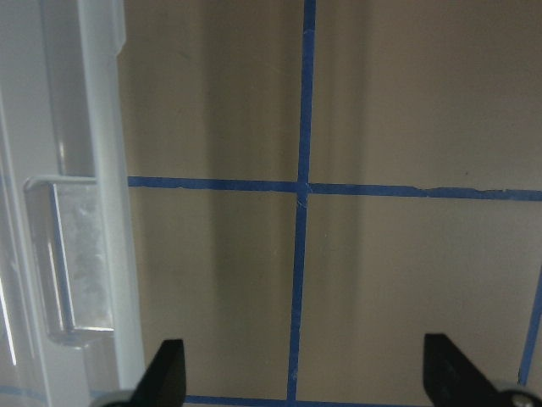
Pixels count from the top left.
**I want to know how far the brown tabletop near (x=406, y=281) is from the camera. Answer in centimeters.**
38.9 cm

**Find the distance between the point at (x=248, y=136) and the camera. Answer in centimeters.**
36.0 cm

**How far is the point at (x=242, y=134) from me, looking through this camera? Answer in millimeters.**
360 mm

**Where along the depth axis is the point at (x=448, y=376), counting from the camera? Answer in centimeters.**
12.4 cm

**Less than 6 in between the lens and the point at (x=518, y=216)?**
Nope

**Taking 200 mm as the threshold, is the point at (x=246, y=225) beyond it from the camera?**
Yep

